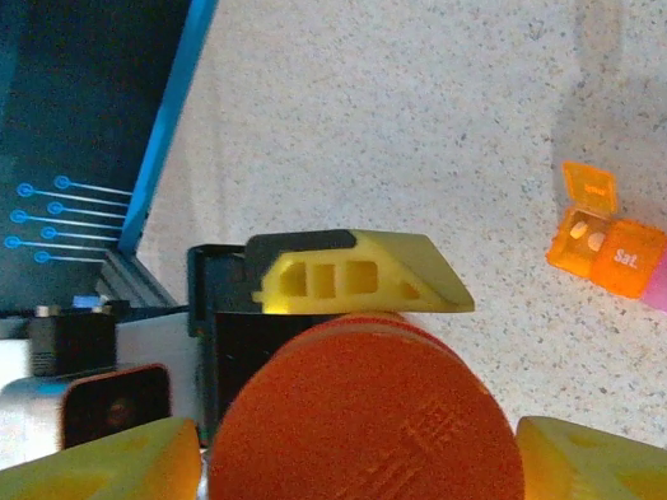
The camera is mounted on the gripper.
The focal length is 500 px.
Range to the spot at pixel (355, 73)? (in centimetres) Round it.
I'd estimate 45 cm.
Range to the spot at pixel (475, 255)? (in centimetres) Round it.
I'd estimate 35 cm.
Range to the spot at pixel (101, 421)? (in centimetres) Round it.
I'd estimate 13 cm.
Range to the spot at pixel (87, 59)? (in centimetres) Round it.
I'd estimate 62 cm.
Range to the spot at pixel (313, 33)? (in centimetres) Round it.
I'd estimate 49 cm.
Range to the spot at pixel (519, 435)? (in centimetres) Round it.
I'd estimate 9 cm.
